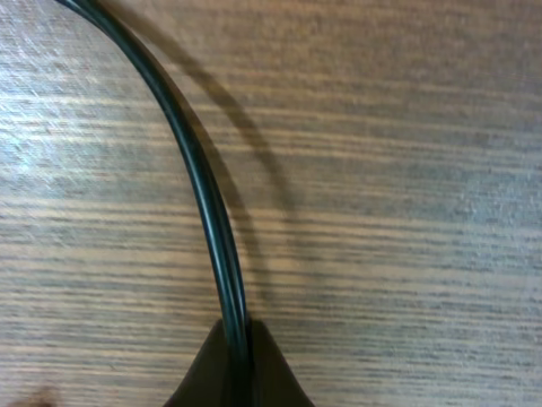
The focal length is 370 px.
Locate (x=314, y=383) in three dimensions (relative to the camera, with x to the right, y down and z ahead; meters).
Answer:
(0.012, 0.051, 0.104)

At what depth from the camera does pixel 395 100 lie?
0.09 m

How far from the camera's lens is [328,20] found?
0.276 feet

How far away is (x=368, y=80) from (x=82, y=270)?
86mm

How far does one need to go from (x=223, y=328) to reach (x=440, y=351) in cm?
6.3

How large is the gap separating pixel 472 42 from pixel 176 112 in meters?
0.07

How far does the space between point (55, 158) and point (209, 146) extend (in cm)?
3.8

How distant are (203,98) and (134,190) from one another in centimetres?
2.8

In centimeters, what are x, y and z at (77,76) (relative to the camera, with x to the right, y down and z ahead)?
(-4.5, -3.0, 8.2)

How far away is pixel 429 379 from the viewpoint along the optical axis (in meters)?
0.11

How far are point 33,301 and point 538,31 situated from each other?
0.463ft

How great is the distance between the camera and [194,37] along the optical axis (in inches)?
3.25

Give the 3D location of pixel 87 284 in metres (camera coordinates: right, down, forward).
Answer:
(-0.049, 0.021, 0.093)

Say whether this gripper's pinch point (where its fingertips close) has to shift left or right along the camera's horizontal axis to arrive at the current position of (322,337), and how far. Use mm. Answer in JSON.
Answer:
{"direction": "right", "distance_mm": 22}

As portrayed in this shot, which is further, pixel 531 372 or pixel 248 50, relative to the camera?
pixel 531 372

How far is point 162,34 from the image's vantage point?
3.22 inches

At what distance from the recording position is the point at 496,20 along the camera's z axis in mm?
87

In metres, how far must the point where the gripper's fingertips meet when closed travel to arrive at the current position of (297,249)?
0.03

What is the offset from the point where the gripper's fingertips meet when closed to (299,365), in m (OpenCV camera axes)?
(0.016, 0.010, 0.008)

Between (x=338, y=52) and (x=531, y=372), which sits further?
(x=531, y=372)

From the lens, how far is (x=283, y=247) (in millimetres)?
95

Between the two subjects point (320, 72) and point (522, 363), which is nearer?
point (320, 72)

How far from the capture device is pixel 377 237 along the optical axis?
0.316 ft

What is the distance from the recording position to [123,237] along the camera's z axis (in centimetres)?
9.1
